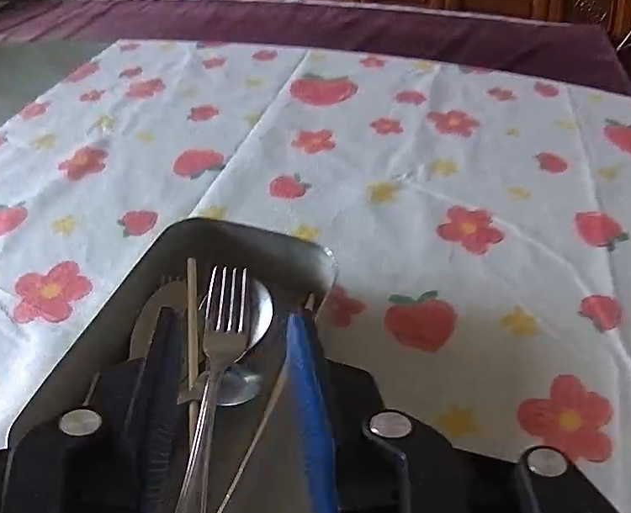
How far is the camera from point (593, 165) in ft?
1.58

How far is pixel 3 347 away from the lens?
329mm

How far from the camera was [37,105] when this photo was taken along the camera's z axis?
0.60m

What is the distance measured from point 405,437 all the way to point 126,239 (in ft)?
1.24

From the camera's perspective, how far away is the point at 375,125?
0.54m

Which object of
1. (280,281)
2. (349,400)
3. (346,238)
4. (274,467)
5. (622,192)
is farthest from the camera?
(622,192)

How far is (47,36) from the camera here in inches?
43.96

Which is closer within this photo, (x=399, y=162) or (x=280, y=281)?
(x=280, y=281)

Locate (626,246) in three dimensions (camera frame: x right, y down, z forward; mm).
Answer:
(275, -1, 397)

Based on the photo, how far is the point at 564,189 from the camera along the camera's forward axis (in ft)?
1.49

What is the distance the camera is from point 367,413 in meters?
0.09

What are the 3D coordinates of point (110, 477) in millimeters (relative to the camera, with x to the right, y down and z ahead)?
(-31, 36, 73)

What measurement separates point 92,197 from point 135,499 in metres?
0.44

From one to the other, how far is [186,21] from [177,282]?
98.3 cm

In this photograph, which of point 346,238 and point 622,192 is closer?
point 346,238

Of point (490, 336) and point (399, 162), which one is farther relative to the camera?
point (399, 162)

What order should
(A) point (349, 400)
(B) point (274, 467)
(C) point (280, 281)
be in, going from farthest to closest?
(C) point (280, 281), (B) point (274, 467), (A) point (349, 400)

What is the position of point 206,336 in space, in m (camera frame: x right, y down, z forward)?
(-0.065, 0.049, 0.307)

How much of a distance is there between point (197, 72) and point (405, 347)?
48.5 centimetres

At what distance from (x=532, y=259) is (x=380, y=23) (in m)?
0.84

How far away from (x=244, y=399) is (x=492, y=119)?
41.8cm

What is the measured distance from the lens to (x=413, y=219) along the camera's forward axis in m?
0.43

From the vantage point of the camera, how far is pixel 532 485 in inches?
2.84
